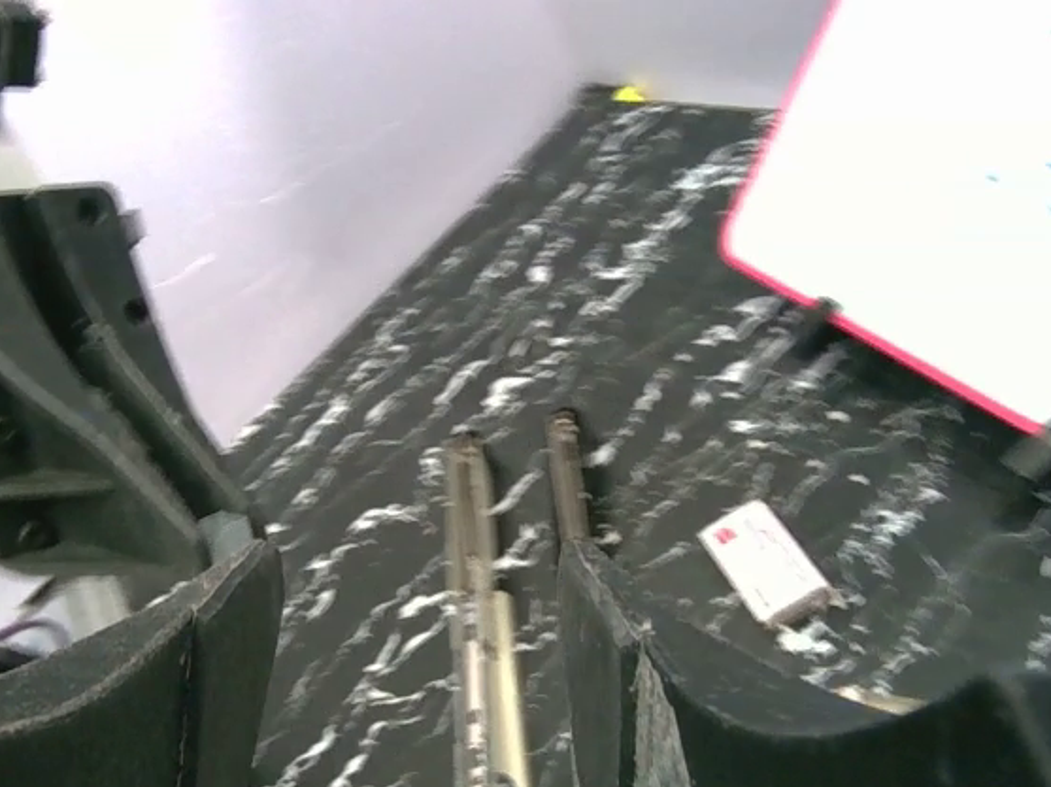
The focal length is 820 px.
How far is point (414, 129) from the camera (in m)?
0.851
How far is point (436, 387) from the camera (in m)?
0.712
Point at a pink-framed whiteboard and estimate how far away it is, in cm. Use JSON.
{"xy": [999, 189], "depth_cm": 40.4}
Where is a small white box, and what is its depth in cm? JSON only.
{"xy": [753, 548], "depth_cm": 45.1}
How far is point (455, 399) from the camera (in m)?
0.688
